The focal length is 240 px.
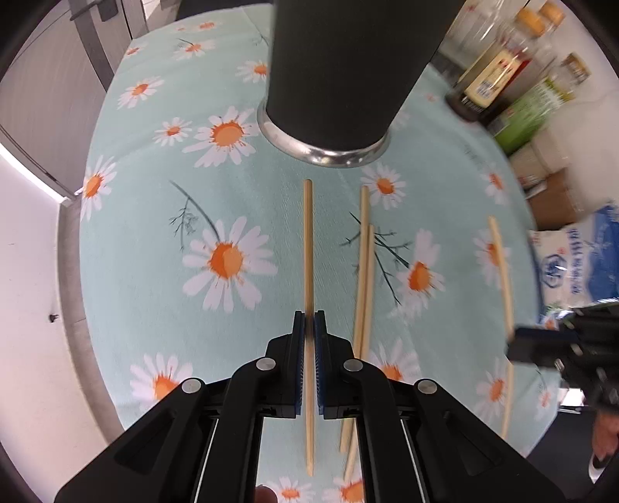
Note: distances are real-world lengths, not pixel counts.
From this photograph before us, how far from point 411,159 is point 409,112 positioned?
7.4cm

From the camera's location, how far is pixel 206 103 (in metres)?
0.174

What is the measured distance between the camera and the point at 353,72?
99 millimetres

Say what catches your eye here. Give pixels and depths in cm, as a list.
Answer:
- daisy-print tablecloth (155,217): 14.5 cm
- dark tumbler (341,70): 9.8 cm

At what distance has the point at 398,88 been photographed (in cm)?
11.4

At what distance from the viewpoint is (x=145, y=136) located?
0.158m

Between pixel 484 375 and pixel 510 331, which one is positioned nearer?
pixel 510 331

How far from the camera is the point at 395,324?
0.153 meters

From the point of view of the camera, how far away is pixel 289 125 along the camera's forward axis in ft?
0.506

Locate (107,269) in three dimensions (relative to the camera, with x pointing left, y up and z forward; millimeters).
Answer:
(151, -8, 130)

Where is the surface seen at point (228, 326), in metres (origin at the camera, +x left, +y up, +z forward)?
(0.051, -0.042, 0.137)

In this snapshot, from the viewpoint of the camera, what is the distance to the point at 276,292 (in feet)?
0.482

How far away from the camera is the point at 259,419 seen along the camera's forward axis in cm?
6.0

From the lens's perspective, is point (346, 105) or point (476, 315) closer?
point (346, 105)

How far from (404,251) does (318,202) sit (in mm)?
72

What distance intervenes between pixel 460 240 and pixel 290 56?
0.190 metres

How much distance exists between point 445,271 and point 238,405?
0.172 metres

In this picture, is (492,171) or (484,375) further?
(492,171)
